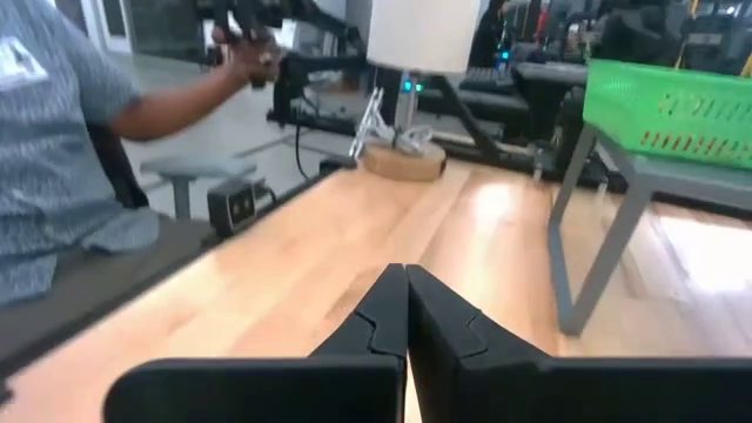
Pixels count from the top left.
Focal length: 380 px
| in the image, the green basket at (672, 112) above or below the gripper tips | Above. |
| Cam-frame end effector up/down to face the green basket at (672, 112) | Up. |
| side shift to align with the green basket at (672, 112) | Right by 19.9 cm. |
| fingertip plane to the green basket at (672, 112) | 17.7 cm. |
